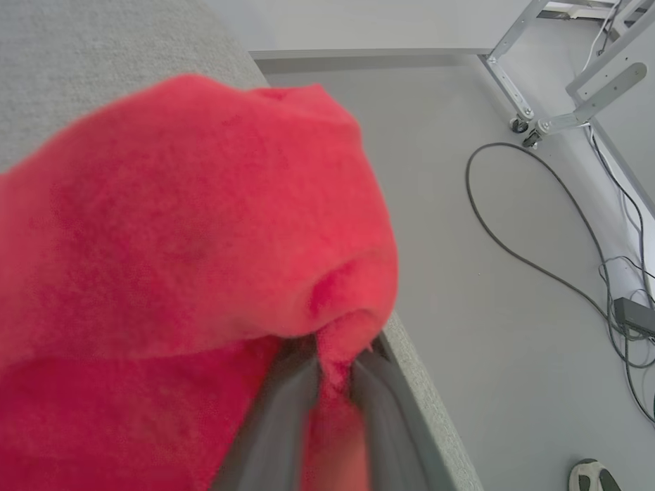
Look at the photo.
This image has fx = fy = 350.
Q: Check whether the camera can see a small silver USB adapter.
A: no
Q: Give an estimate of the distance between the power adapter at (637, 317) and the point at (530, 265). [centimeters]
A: about 23.1 centimeters
